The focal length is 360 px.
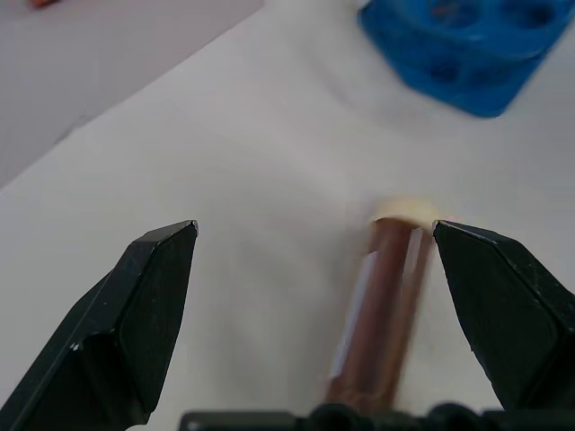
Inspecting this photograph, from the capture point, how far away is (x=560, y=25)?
0.597 ft

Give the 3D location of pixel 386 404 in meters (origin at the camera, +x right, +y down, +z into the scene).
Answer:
(0.039, 0.072, 0.134)

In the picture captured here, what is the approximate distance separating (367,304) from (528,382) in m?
0.089

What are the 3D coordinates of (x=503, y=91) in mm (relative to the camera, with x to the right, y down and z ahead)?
(128, -73, 205)

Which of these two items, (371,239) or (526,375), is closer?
(526,375)

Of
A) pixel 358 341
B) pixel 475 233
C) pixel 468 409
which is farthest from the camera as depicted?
pixel 358 341

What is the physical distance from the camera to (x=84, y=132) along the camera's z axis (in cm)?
25.8

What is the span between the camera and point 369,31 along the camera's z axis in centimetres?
24.4

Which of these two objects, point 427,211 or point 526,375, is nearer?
point 526,375

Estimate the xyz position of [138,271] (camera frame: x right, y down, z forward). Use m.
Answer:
(-0.028, 0.011, 0.068)

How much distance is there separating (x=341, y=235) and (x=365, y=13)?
16.7cm

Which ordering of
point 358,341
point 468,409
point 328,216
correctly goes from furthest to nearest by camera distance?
1. point 328,216
2. point 358,341
3. point 468,409

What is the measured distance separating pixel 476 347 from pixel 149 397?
0.238 feet

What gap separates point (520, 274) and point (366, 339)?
88 millimetres

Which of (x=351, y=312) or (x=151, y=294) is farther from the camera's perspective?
(x=351, y=312)

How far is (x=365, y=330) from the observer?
0.148 metres

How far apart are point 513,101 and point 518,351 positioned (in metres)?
0.196

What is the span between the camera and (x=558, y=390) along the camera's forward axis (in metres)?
0.061

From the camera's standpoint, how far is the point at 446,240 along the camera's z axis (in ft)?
0.311

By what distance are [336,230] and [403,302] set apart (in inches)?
2.02

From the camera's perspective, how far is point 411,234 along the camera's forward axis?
15.9 cm

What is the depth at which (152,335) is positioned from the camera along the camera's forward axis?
0.069 meters

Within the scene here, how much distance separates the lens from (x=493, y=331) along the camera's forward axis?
76 mm
